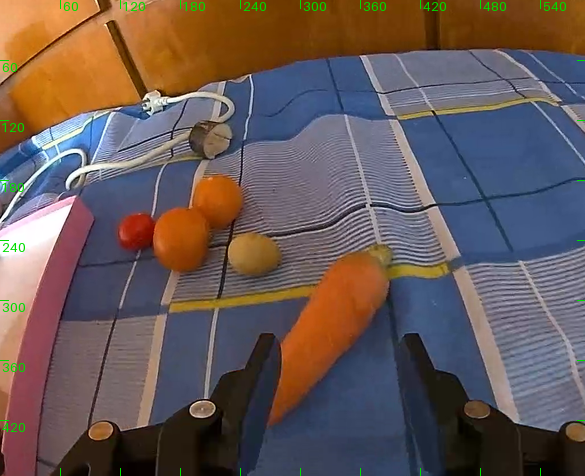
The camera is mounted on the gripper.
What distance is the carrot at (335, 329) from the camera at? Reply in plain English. The carrot at (335, 329) is at a depth of 14cm.
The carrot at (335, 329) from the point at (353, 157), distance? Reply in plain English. The vector from the carrot at (335, 329) to the point at (353, 157) has a length of 14cm.
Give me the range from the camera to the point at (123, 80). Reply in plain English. The depth of the point at (123, 80) is 41cm.
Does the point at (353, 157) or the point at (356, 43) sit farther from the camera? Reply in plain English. Of the pair the point at (353, 157) and the point at (356, 43), the one farther out is the point at (356, 43).
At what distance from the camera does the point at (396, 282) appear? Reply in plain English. The point at (396, 282) appears at a camera distance of 17cm.
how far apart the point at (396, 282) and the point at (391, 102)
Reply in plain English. A string stretched from the point at (396, 282) to the point at (391, 102) would measure 19cm.
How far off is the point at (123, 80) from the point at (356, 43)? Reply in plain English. distance from the point at (356, 43) to the point at (123, 80) is roughly 31cm
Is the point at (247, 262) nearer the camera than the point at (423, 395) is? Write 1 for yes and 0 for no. 0
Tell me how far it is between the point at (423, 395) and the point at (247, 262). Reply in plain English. The Euclidean distance from the point at (423, 395) to the point at (247, 262) measures 13cm.
